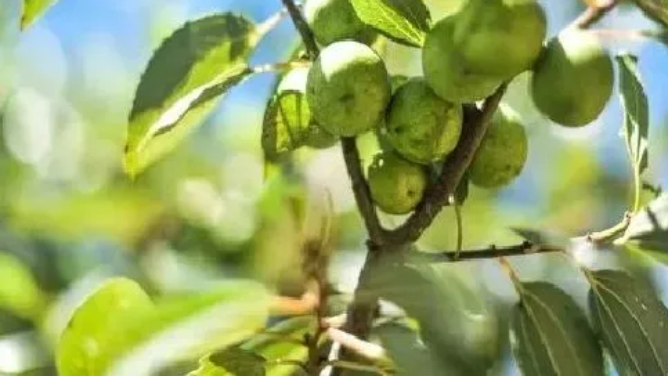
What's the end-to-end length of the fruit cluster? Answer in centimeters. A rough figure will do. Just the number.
8

